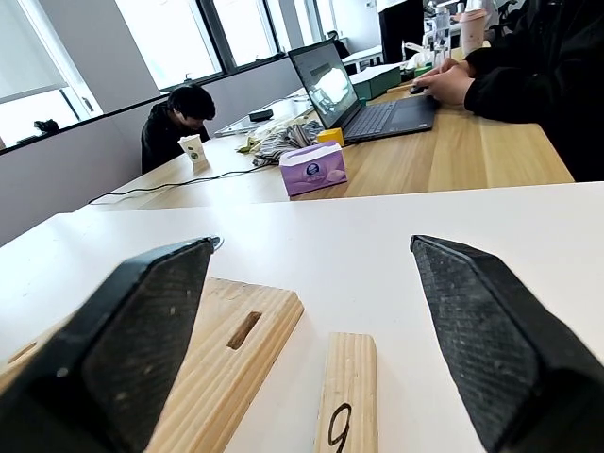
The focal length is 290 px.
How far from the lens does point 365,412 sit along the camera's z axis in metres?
0.175

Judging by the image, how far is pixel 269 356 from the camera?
239 mm

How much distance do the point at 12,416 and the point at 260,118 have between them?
58.01 inches

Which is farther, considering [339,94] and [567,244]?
[339,94]

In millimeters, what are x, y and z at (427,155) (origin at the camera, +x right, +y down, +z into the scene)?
(228, -151, 556)

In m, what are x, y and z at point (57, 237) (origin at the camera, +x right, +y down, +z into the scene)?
(-0.628, 0.010, 0.713)

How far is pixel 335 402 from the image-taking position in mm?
185

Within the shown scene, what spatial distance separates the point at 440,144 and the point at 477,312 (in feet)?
1.960

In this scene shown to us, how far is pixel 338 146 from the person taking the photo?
1.799 feet

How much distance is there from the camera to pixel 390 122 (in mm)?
769

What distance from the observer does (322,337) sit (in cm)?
25.4

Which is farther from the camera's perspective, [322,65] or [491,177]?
[322,65]

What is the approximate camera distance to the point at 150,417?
0.065 meters

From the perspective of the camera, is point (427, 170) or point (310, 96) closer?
point (427, 170)

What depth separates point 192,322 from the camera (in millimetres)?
85

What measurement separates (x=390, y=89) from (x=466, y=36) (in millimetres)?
308

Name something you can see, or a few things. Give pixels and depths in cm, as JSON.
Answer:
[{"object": "laptop", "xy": [349, 90], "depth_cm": 95.9}, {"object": "purple tissue box", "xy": [312, 169], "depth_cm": 53.7}]

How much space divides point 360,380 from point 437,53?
4.295 ft
